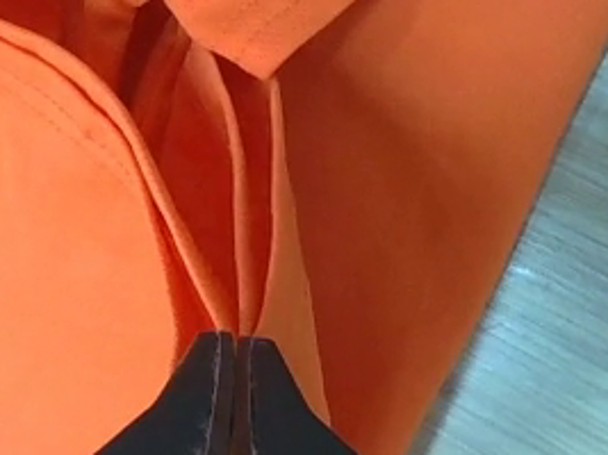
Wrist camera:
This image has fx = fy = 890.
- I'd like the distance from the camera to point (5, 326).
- 23.4 cm
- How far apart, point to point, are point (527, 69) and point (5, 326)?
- 14.7 cm
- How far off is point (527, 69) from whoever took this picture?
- 20.0 cm
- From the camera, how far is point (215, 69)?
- 20.6 cm
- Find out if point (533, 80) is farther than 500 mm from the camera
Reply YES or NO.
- NO
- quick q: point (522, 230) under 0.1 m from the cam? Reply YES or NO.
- NO
